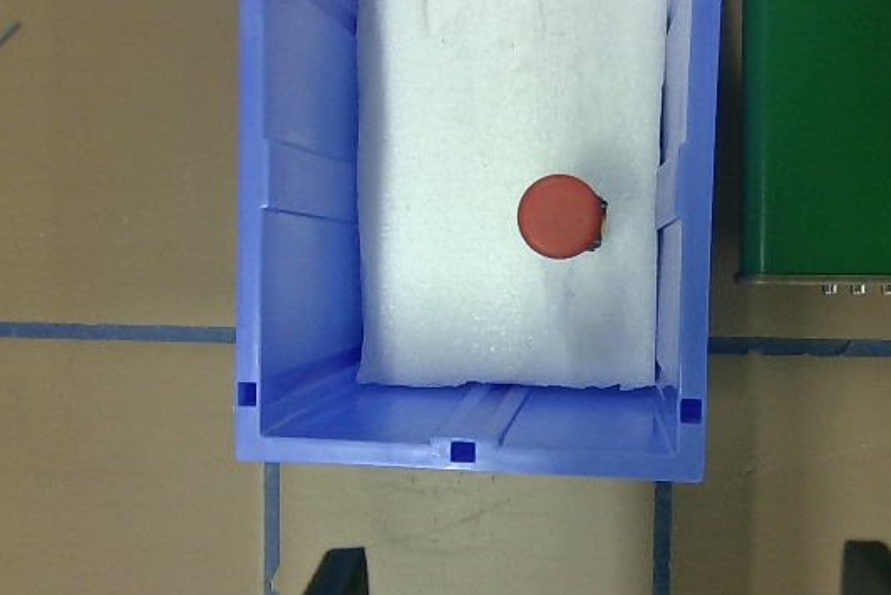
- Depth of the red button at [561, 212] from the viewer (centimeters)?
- Somewhere near 34.9 cm.
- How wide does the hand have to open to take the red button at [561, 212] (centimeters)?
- Somewhere near 3.8 cm.
